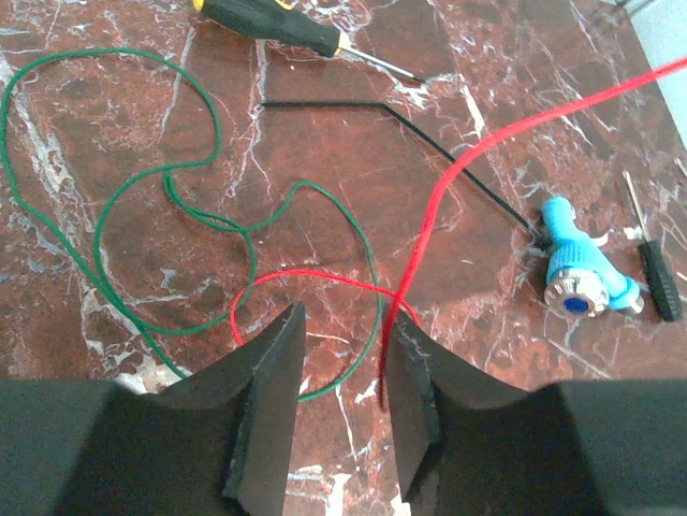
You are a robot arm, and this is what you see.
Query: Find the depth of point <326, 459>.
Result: Around 19.2 cm.
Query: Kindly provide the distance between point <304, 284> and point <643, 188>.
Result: Around 39.2 cm.
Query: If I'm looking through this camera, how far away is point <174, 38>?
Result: Around 21.1 cm.
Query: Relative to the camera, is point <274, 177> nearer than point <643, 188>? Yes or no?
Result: Yes.
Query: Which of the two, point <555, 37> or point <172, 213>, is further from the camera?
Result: Point <555, 37>.
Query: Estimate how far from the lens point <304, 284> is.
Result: Around 21.0 cm.
